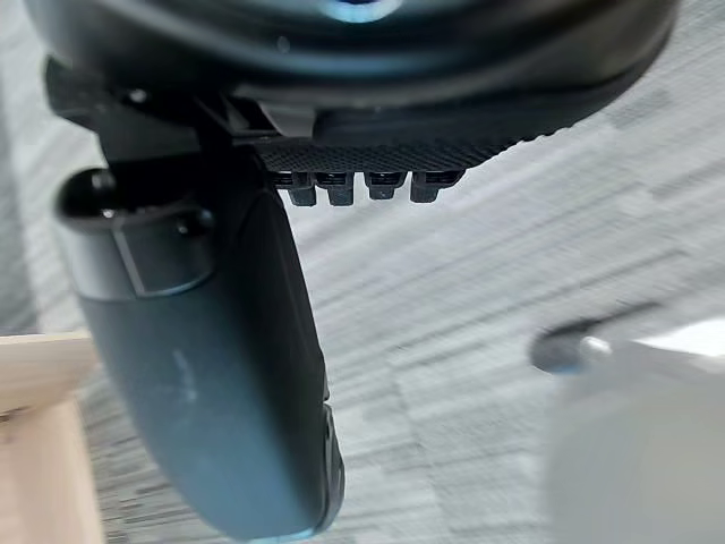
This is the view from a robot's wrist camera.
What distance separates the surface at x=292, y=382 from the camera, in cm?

It's about 6.5 centimetres away.

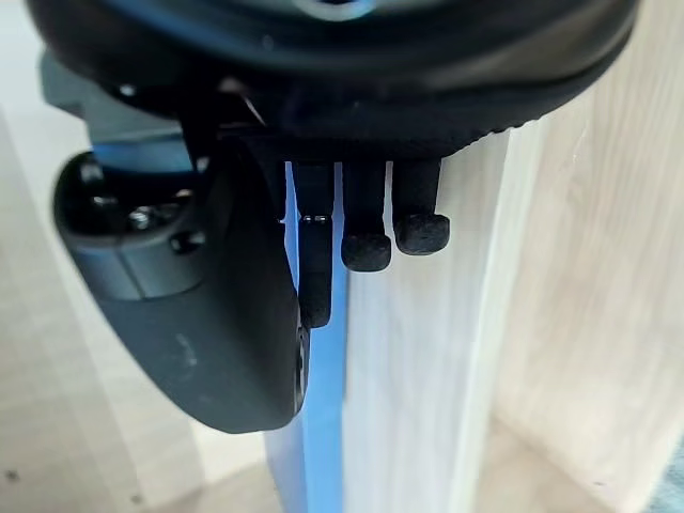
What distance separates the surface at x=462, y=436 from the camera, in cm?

It's about 16.4 centimetres away.

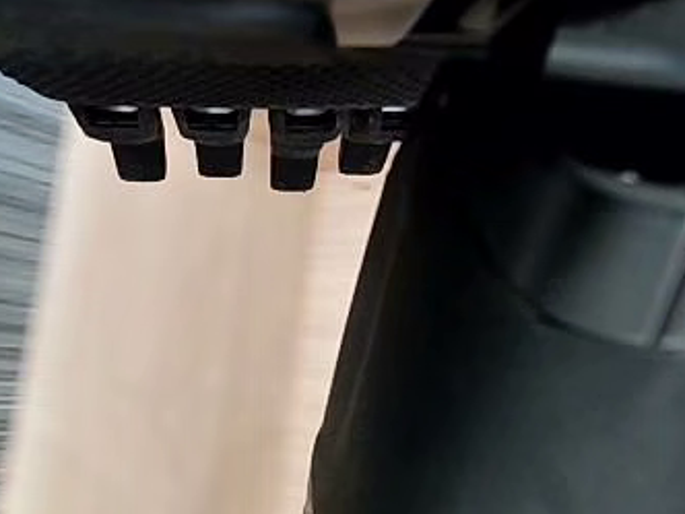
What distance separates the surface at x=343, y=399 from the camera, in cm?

It's about 6.3 centimetres away.

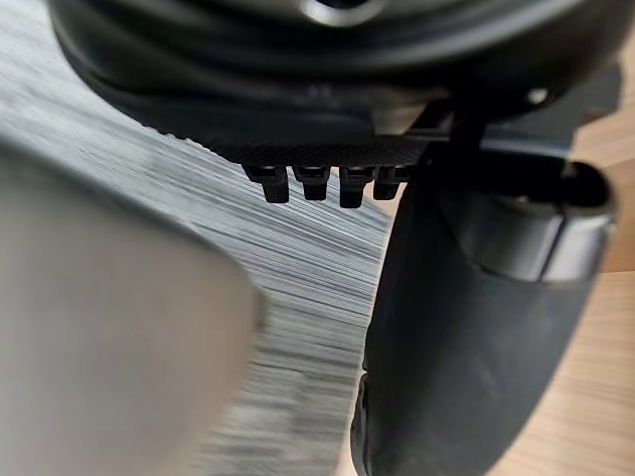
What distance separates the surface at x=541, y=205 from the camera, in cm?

It's about 3.8 centimetres away.

